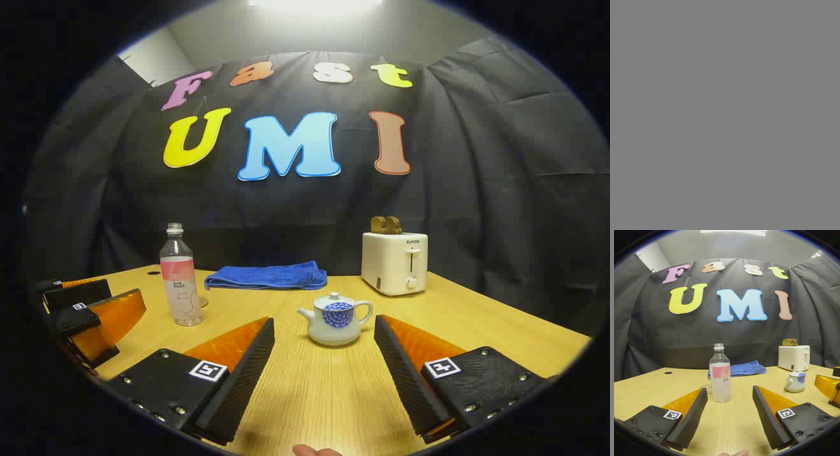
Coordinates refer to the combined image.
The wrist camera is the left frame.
* **depth at the spot at 431,147 (meters):** 0.67
* **the white toaster at pixel 394,262 distance from viewpoint (meters):** 0.43
* **viewer distance to the small white teapot at pixel 336,321 (meters):** 0.24
* **the folded blue towel at pixel 266,276 vs the spot at 197,104 nearer camera:** folded blue towel at pixel 266,276
